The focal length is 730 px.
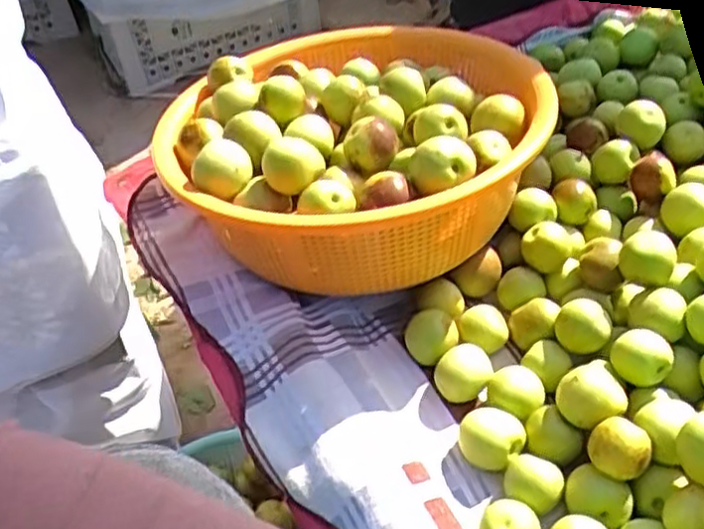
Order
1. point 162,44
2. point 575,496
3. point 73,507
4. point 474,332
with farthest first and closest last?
1. point 162,44
2. point 474,332
3. point 575,496
4. point 73,507

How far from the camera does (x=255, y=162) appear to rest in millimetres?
444

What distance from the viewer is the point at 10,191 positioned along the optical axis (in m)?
0.512

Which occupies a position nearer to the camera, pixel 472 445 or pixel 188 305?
pixel 472 445

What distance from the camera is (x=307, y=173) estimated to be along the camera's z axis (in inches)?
17.08

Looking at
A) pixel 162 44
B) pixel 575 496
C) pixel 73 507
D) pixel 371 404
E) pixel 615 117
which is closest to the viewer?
pixel 73 507

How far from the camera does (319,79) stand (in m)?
0.542

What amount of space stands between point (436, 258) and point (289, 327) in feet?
0.337

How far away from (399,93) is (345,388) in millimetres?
210

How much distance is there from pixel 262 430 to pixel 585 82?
386 millimetres

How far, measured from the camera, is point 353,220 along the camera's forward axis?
1.333ft

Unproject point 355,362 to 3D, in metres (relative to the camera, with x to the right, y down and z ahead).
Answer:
(0.002, 0.061, 0.453)

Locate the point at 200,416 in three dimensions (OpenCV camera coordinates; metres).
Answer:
(-0.191, 0.191, 0.912)

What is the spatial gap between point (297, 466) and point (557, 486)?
0.143m

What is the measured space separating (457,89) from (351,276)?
0.155 m

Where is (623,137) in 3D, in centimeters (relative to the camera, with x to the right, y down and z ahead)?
(19.9, -9.3, 53.2)

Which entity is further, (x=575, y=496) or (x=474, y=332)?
(x=474, y=332)

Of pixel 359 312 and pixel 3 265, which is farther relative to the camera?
pixel 3 265

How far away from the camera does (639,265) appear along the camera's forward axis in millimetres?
441

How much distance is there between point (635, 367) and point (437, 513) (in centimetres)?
14.3

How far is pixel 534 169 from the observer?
20.60 inches

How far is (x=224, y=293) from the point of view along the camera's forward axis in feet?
1.596

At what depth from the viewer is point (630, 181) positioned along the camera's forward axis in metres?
0.528
